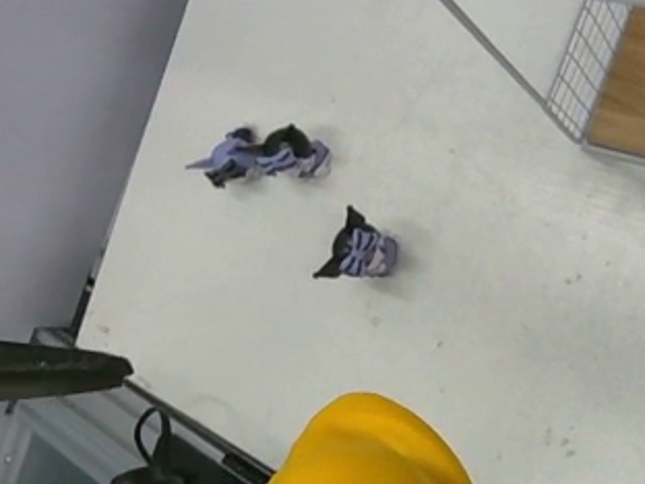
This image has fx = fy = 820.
Measured in 3D, the distance from the point at (373, 443) to the point at (63, 319) is 27.5 in.
The nearer to the camera, of the point at (63, 319) and the point at (519, 251), is the point at (519, 251).
Depth comparison of the point at (373, 443) and the point at (329, 56): the farther is the point at (329, 56).
